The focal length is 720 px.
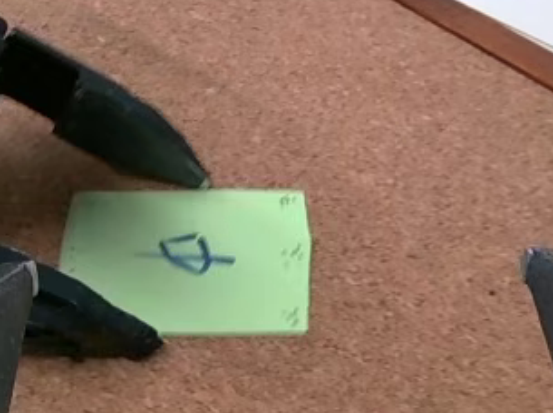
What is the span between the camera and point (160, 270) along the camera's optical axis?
211mm

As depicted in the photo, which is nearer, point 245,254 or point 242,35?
point 245,254

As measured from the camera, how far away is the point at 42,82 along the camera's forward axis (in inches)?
8.54

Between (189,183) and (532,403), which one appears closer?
(532,403)

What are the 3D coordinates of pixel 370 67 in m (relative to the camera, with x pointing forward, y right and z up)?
(0.277, 0.036, 0.053)

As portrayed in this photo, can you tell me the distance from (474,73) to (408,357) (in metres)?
0.13

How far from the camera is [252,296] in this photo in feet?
0.68

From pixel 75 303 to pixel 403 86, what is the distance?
15.4 centimetres

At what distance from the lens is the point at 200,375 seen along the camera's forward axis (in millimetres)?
190

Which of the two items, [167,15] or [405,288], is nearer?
[405,288]

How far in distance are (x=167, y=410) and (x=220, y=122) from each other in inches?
4.28

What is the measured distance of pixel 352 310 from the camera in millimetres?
208

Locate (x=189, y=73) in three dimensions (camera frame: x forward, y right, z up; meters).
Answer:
(0.268, -0.034, 0.051)

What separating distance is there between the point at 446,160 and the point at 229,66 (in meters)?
0.09

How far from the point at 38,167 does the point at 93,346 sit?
76 millimetres

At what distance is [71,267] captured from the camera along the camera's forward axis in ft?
0.68

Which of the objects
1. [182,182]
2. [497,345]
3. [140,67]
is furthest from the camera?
[140,67]

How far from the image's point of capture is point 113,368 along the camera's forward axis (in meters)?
0.19

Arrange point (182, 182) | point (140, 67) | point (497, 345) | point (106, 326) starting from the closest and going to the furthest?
point (106, 326), point (497, 345), point (182, 182), point (140, 67)

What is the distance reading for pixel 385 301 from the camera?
0.692 feet

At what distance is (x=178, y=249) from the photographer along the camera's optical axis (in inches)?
8.51

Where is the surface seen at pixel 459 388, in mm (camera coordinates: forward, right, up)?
(195, 49, -49)

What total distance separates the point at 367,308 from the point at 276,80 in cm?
10.1
